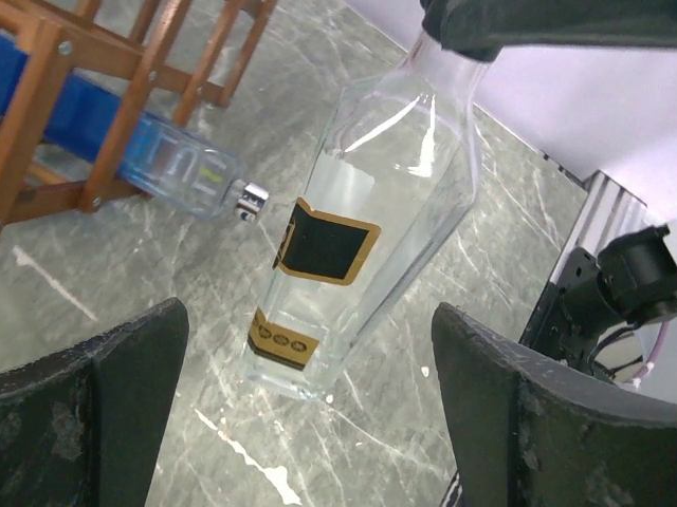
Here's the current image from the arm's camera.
The picture puts the bottle at pixel (x=385, y=201) at a depth of 176mm.
The bottle at pixel (x=385, y=201) has a width of 61mm.
